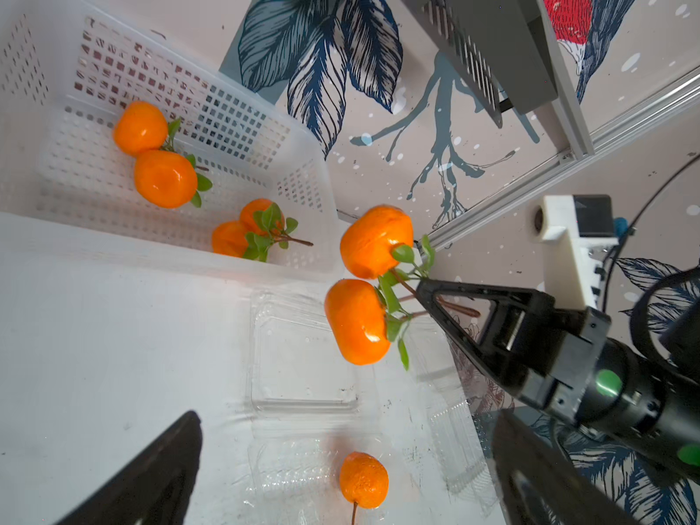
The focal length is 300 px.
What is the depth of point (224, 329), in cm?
35.6
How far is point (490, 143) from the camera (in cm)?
59.7
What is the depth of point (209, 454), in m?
0.293
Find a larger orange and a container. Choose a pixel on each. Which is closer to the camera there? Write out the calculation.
Larger orange: at (383, 228), depth ~ 22.9 cm
Container: at (33, 159), depth ~ 28.9 cm
Depths: 22.9 < 28.9
Closer: larger orange
